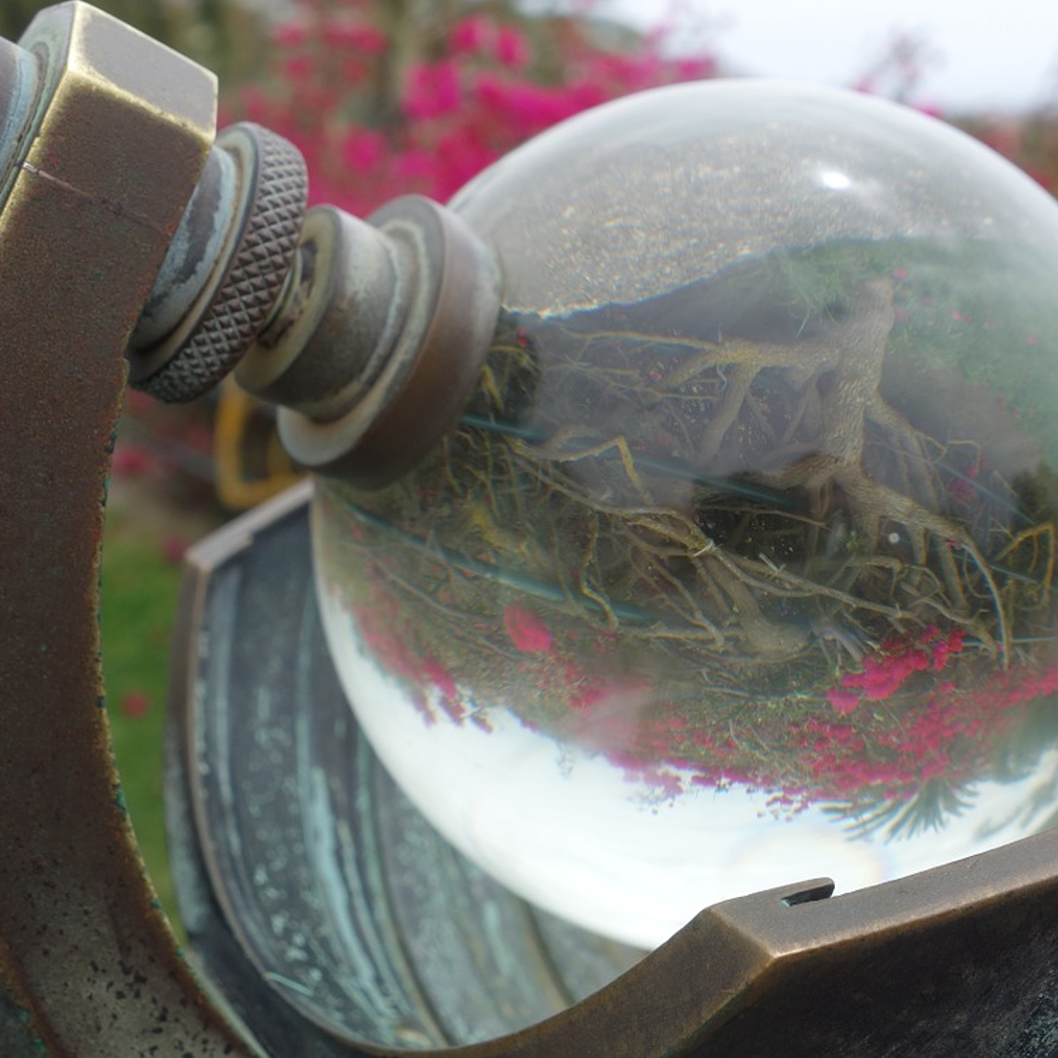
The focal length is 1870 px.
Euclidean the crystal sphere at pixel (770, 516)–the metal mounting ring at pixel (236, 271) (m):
0.06
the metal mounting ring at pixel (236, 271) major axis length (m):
0.03
